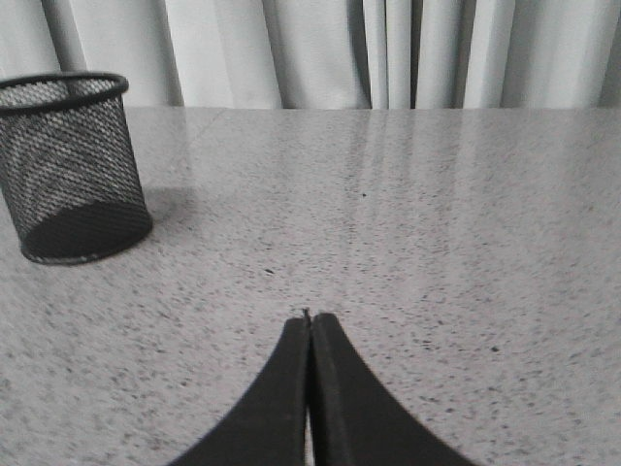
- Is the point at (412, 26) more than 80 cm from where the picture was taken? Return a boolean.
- false
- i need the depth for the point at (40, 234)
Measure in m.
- 0.286 m
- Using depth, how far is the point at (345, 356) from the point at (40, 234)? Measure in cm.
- 25.9 cm
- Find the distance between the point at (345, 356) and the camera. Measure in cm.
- 9.1 cm
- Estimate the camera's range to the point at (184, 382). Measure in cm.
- 20.6 cm
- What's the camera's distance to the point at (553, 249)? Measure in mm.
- 289 mm
